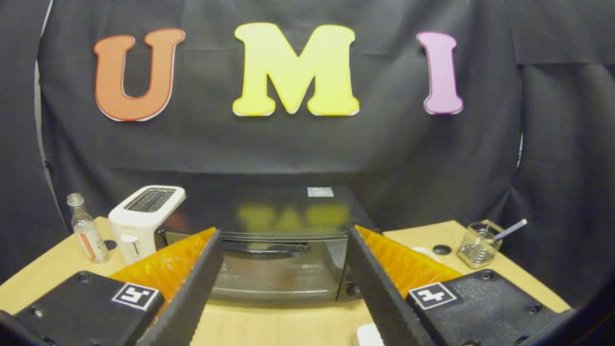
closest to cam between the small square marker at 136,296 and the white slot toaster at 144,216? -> small square marker
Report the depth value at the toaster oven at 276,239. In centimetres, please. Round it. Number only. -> 32
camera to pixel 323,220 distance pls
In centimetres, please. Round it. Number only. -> 38
